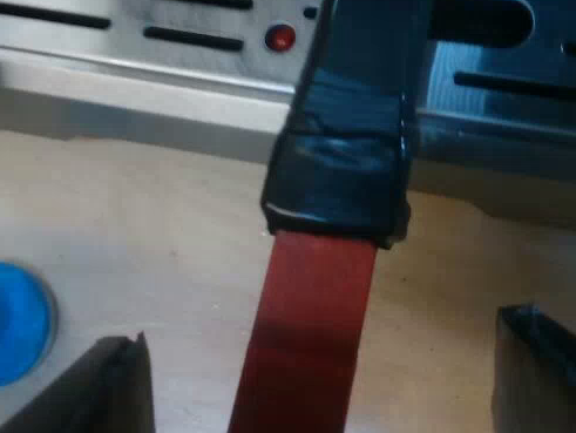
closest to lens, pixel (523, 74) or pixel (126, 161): pixel (523, 74)
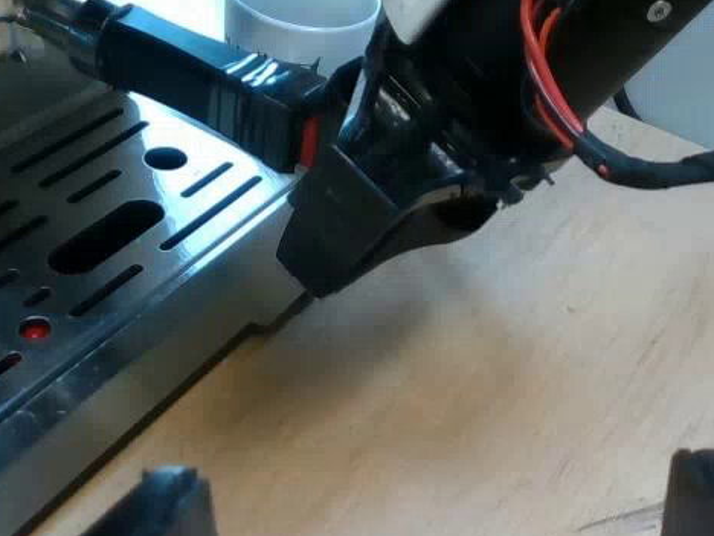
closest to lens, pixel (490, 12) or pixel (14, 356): pixel (490, 12)
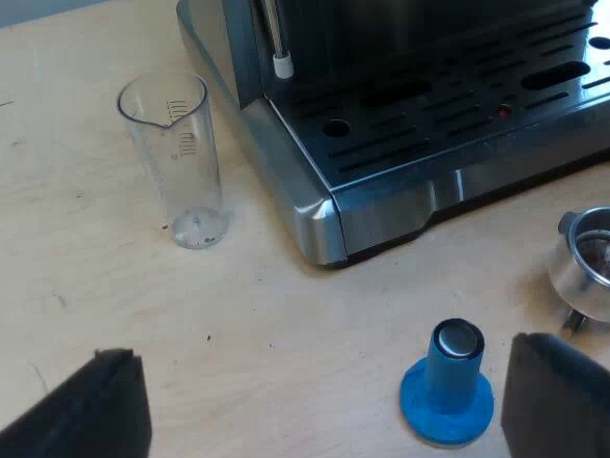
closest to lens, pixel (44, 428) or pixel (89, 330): pixel (44, 428)
